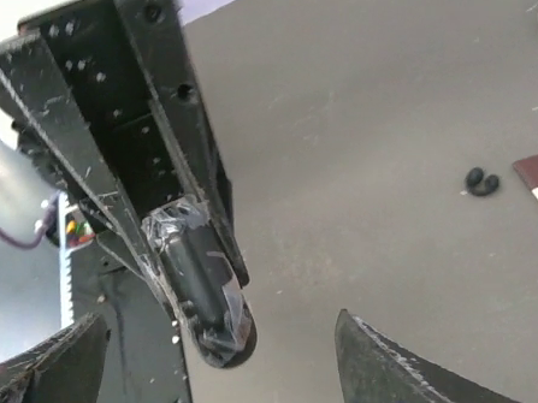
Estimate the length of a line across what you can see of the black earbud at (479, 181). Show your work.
True size ≈ 2.7 cm
Edges: (465, 181), (498, 181)
Apparent size = 498 − 465 = 33 px
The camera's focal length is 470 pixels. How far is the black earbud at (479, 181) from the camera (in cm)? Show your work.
Depth = focal length × true size ÷ apparent size = 470 × 2.7 ÷ 33 = 38.5 cm
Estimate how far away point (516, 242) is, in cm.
38.1
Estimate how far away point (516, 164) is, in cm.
40.5
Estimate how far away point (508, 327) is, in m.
0.357
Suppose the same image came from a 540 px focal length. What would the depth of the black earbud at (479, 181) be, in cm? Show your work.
Depth = focal length × true size ÷ apparent size = 540 × 2.7 ÷ 33 = 44.2 cm
